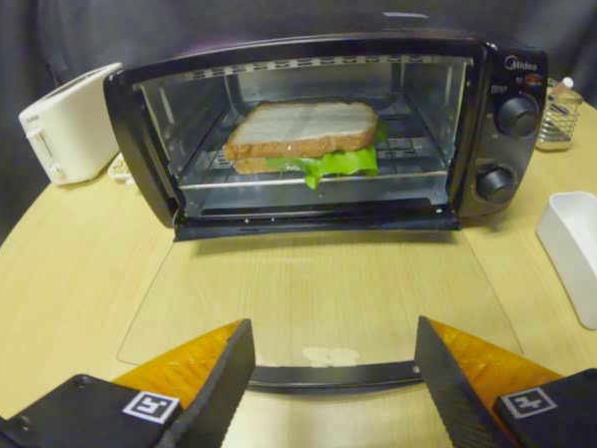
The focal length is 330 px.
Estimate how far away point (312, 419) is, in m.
0.17
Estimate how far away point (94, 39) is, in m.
0.53
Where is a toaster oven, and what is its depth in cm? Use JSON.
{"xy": [451, 89], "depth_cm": 23.5}
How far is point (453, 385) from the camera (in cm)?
8.9
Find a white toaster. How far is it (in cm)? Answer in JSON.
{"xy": [64, 119], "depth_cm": 32.0}
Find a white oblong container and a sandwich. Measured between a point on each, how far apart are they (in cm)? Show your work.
White oblong container: at (571, 235), depth ≈ 22.8 cm
Sandwich: at (314, 139), depth ≈ 24.3 cm
Offset in the image plane ≈ 23.2 cm
Depth offset = 24.3 - 22.8 = 1.5 cm
Distance = √(offset in the image plane² + depth offset²) = √(23.2² + 1.5²) = 23.2 cm
